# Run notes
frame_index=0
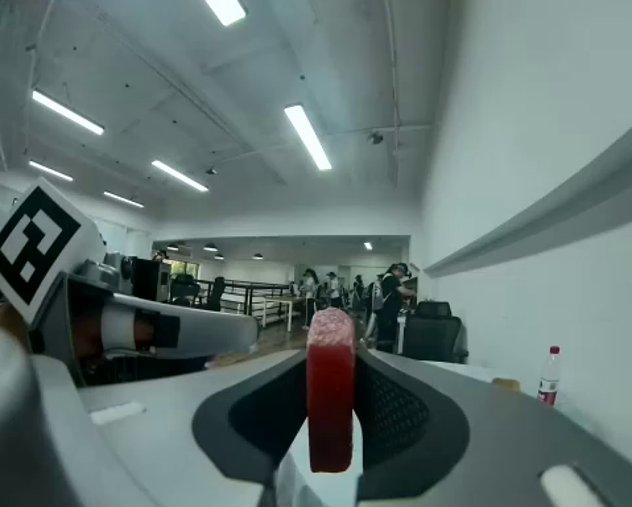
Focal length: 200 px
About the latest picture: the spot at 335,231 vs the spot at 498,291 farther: The spot at 335,231
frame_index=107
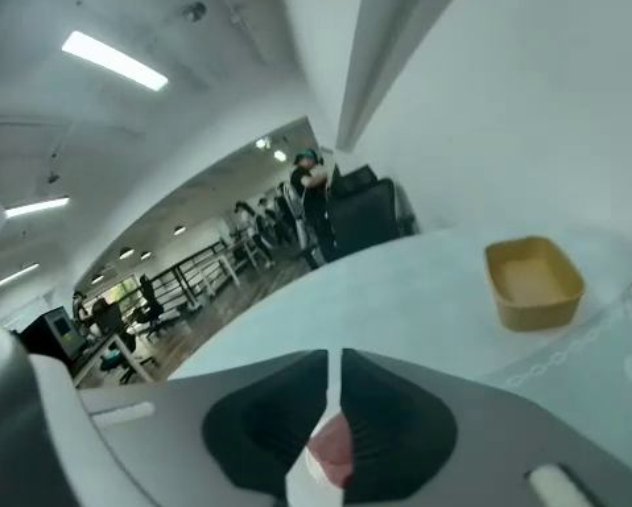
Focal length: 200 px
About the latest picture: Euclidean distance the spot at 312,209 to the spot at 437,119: 1.76 metres
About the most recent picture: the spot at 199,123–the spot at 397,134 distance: 3.40 metres
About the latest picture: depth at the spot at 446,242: 0.45 metres
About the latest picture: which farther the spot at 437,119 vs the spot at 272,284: The spot at 272,284
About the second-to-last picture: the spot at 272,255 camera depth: 5.99 metres
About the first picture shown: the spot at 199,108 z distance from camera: 2.47 metres
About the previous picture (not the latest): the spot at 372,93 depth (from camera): 1.95 metres
